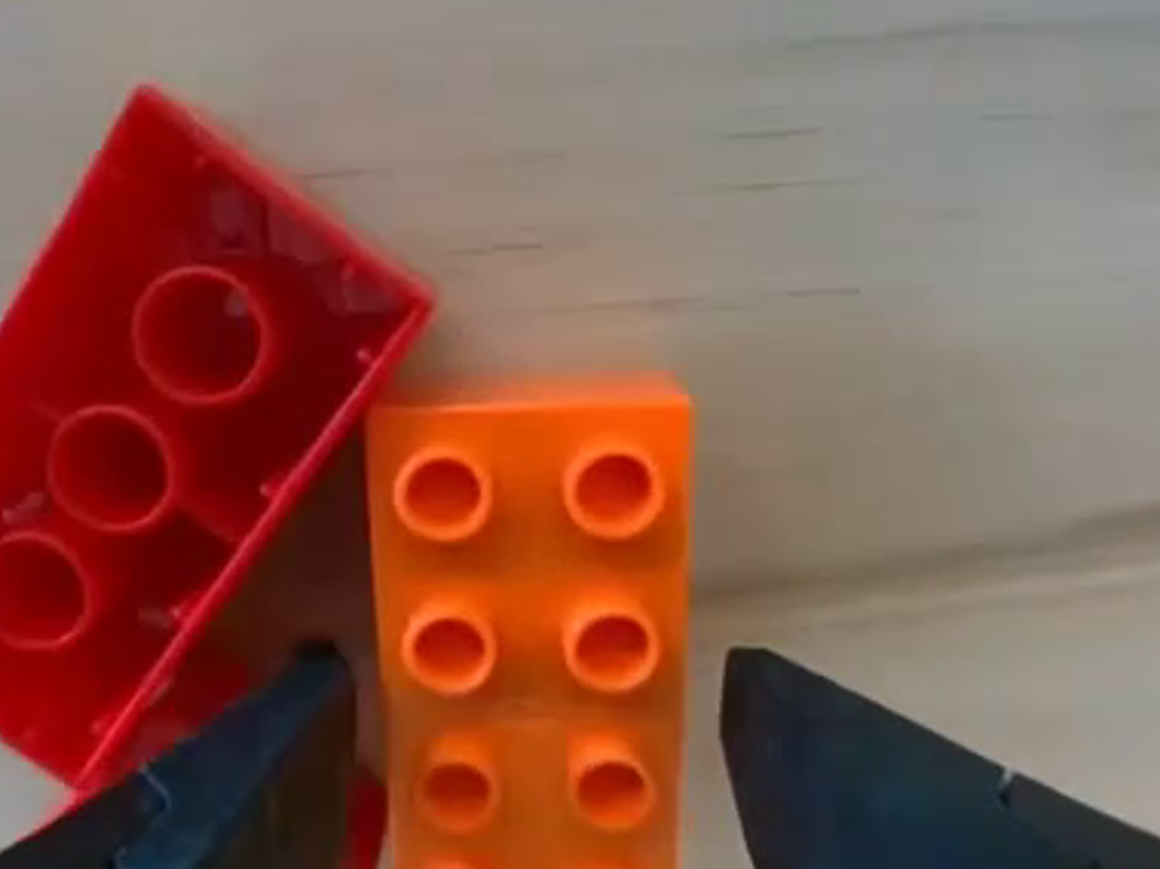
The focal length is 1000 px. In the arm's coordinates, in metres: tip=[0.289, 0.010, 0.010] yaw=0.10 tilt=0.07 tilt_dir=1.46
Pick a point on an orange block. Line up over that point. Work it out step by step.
Orange block: at (527, 484)
Where the gripper would land: (544, 687)
Offset right in the picture ≈ -0.002 m
Offset up in the picture ≈ 0.025 m
Picture right, in the arm's axes = (cos(yaw), sin(yaw)) = (cos(0.10), sin(0.10)) = (0.995, 0.100)
Picture up, in the arm's axes = (-sin(yaw), cos(yaw)) = (-0.100, 0.995)
Move = offset right × picture right + offset up × picture up = -0.002 × (0.995, 0.100) + 0.025 × (-0.100, 0.995) = (-0.004, 0.025) m
New position = tip + move = (0.289, 0.010) + (-0.004, 0.025) = (0.285, 0.035) m
Distance to move = √((-0.004)² + 0.025²) = 0.025 m
Lined up already (within 0.02 m)? 0.025 ≥ 0.02, so no
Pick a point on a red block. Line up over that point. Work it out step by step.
Red block: at (194, 350)
Where the gripper would land: (544, 687)
Offset right in the picture ≈ -0.036 m
Offset up in the picture ≈ 0.037 m
Picture right, in the arm's axes = (cos(yaw), sin(yaw)) = (cos(0.10), sin(0.10)) = (0.995, 0.100)
Picture up, in the arm's axes = (-sin(yaw), cos(yaw)) = (-0.100, 0.995)
Move = offset right × picture right + offset up × picture up = -0.036 × (0.995, 0.100) + 0.037 × (-0.100, 0.995) = (-0.040, 0.033) m
New position = tip + move = (0.289, 0.010) + (-0.040, 0.033) = (0.249, 0.043) m
Distance to move = √((-0.040)² + 0.033²) = 0.052 m
Lined up already (within 0.02 m)? 0.052 ≥ 0.02, so no
